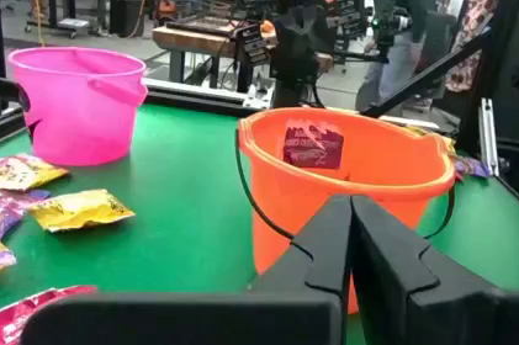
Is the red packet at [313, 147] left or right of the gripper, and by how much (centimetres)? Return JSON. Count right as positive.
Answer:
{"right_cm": -1.4}
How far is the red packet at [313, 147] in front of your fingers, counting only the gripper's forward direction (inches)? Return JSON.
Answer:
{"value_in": 10.5}
